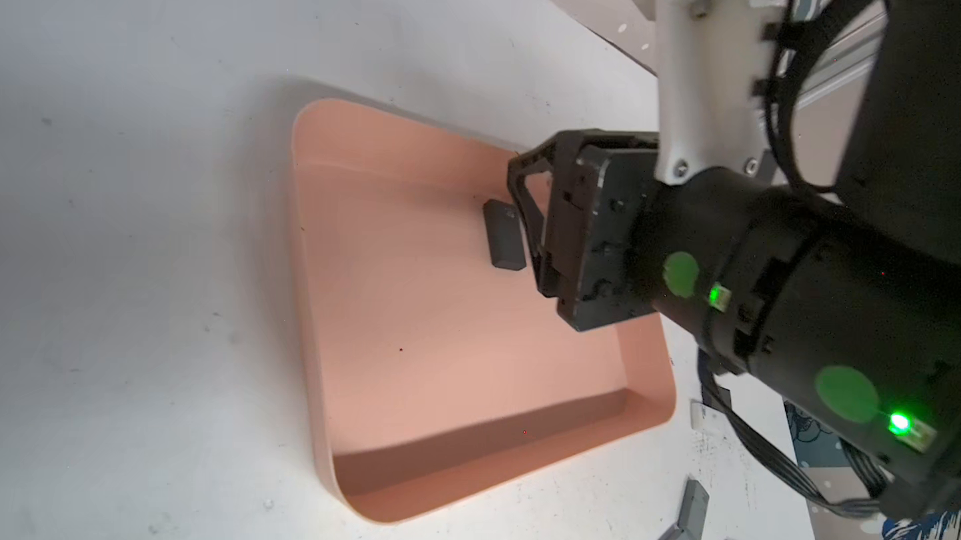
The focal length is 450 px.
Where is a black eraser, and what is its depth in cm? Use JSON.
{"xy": [506, 235], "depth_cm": 31.2}
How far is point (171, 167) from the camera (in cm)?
19.9
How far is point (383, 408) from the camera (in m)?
0.24
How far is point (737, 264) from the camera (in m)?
0.14
